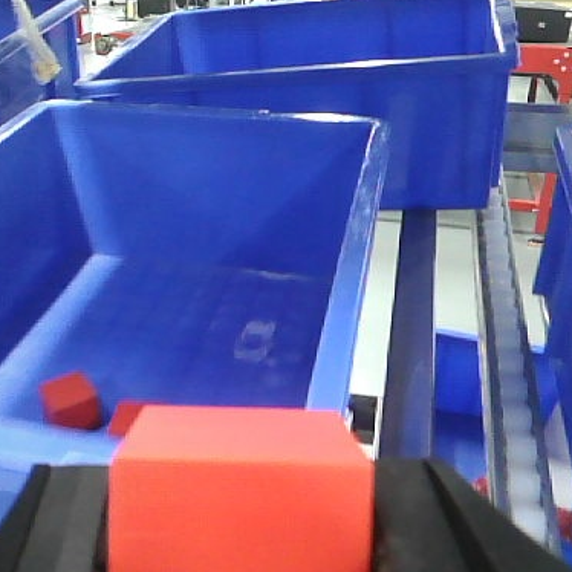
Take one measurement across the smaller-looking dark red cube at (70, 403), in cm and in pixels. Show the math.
Physical span ≈ 4.2 cm
Opposite edges: (44, 411), (99, 396)
Span in pixels = √((99 − 44)² + (411 − 396)²) = 57 px
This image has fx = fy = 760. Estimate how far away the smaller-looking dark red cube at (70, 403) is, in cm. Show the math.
Distance = focal length × physical span / span in pixels = 760 × 4.2 / 57 = 56.0 cm
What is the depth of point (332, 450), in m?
0.096
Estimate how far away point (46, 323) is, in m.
0.717
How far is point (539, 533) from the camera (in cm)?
51.6
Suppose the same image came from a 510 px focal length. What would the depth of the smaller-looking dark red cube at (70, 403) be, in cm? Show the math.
Distance = focal length × physical span / span in pixels = 510 × 4.2 / 57 = 37.6 cm
